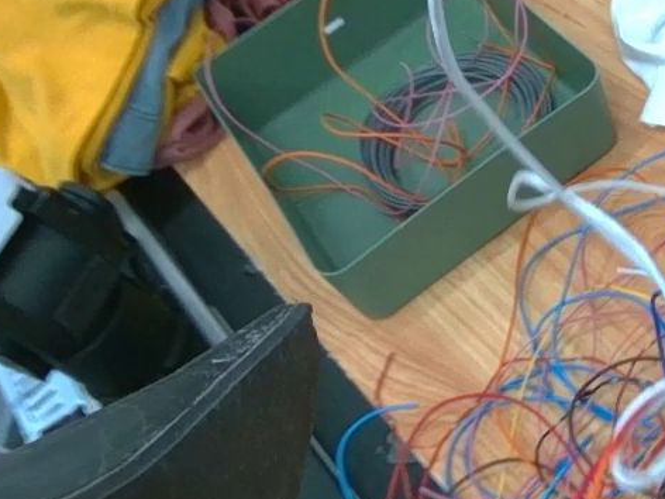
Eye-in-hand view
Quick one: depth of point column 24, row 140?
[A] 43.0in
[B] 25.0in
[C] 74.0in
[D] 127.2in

B

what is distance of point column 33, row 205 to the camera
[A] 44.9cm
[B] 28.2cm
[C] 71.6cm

A

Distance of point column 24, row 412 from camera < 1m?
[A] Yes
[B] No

A

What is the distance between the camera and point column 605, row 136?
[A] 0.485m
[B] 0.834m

A

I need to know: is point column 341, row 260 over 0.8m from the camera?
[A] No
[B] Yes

A

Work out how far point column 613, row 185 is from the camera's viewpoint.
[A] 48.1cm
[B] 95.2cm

A

